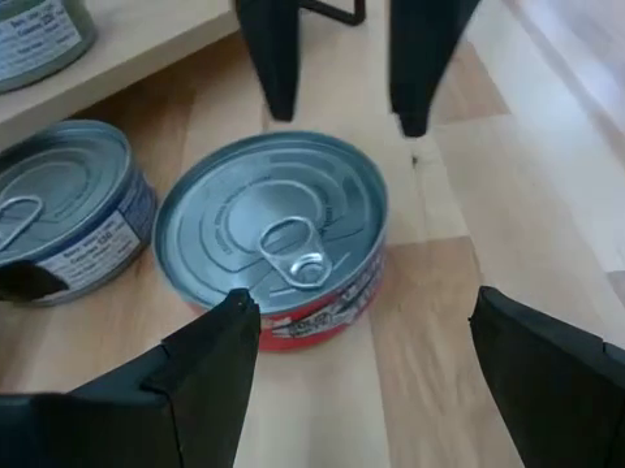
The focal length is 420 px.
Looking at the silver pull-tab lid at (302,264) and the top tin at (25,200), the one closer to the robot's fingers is the silver pull-tab lid.
